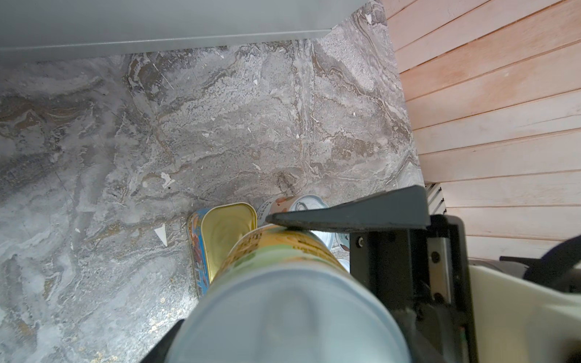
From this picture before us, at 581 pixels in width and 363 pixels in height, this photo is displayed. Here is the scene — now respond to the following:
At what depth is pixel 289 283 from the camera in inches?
2.62

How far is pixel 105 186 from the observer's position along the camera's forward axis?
8.12 inches

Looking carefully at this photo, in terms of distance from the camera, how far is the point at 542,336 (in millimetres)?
80

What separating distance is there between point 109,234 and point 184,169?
8.2cm

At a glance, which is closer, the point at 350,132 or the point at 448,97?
the point at 350,132

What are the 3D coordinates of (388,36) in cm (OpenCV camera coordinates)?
(20.5, -28.2, 52.5)

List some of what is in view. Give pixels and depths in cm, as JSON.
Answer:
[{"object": "lid", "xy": [287, 335], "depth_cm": 6.5}, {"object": "gold tin", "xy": [225, 236], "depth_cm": 21.9}]

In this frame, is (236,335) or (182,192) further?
(182,192)

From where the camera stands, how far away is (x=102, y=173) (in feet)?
0.68

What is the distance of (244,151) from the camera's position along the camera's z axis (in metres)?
0.29

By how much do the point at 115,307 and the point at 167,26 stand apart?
0.739 feet

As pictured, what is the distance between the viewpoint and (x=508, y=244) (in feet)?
1.92

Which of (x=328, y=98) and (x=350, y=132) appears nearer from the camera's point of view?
(x=328, y=98)

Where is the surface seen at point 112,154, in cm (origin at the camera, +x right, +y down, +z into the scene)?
(-15.4, -2.1, 21.1)

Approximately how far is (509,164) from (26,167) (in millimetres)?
753

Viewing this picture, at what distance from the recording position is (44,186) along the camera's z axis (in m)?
0.18

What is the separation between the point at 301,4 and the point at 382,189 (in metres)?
0.33

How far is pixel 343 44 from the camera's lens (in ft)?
1.40
